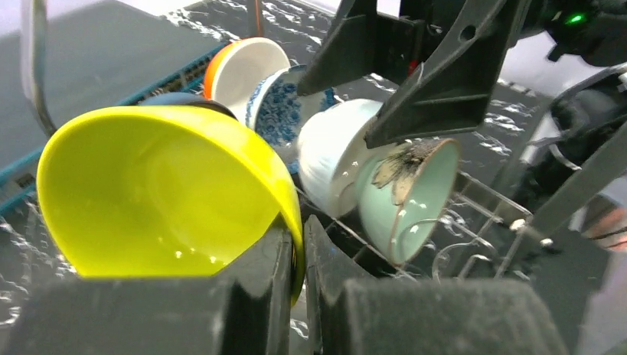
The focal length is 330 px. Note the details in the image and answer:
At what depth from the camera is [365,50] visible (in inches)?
10.69

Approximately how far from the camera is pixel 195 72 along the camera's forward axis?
1.702ft

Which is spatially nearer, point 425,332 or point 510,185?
point 425,332

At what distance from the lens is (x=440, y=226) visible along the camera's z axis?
38.9 cm

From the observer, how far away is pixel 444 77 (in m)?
0.192

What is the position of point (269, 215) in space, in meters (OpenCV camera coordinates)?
(-0.022, 0.019, 0.166)

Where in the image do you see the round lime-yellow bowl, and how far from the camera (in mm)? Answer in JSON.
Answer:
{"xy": [168, 192], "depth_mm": 170}

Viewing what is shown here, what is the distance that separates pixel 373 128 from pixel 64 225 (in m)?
0.161

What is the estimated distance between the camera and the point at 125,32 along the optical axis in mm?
550

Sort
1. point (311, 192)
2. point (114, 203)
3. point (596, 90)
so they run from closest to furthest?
point (114, 203) < point (311, 192) < point (596, 90)

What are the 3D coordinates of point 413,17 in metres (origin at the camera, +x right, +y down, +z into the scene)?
(0.073, -0.117, 0.243)

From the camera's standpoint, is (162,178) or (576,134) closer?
(162,178)

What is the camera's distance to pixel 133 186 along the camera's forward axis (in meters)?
0.159

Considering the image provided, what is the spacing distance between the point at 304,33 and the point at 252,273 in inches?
26.08

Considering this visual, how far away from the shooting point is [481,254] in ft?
1.191

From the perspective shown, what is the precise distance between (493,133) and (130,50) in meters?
0.576

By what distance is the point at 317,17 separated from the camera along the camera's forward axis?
71.1 cm

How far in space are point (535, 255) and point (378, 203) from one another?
0.218 meters
